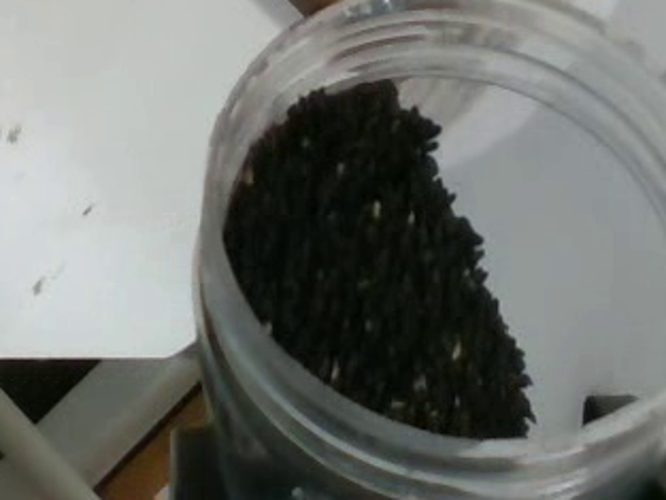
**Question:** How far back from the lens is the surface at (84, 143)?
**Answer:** 457 mm

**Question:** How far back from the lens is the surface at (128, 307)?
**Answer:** 647 mm

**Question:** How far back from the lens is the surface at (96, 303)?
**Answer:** 603 mm

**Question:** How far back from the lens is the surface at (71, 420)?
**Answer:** 1203 mm

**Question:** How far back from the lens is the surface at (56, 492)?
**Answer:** 1125 mm

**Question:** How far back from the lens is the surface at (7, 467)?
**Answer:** 1227 mm

